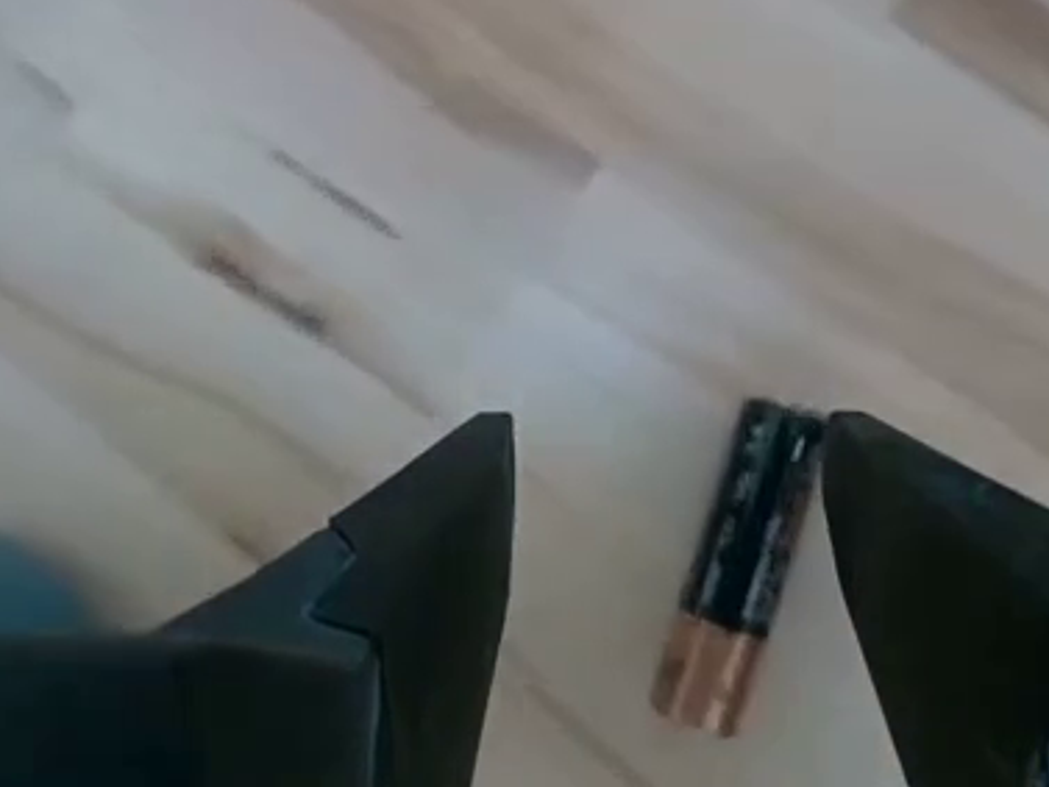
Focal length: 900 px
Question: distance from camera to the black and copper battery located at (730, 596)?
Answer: 13.3cm.

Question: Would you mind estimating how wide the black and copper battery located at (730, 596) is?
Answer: 1.3cm.

